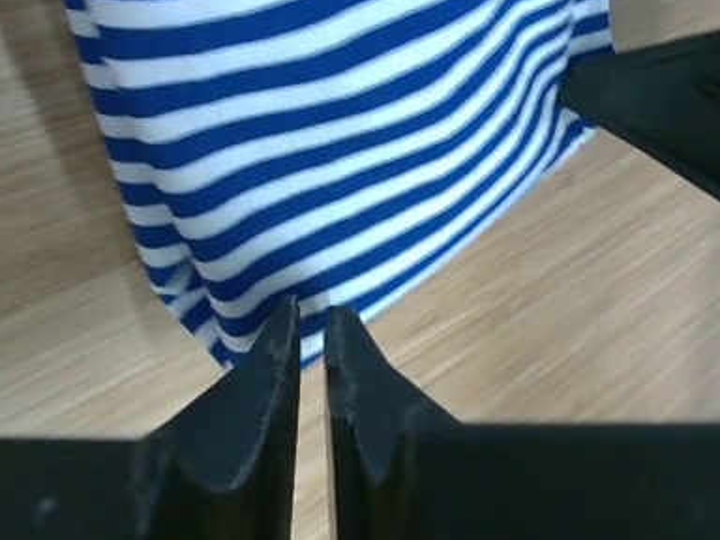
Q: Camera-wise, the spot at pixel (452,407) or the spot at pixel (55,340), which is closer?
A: the spot at pixel (55,340)
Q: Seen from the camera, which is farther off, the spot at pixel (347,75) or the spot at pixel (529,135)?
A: the spot at pixel (529,135)
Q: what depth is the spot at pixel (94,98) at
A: 0.128 m
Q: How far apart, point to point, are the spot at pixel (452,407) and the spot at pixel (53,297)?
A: 0.152 m
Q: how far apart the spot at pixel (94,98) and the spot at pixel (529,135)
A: 0.119 m
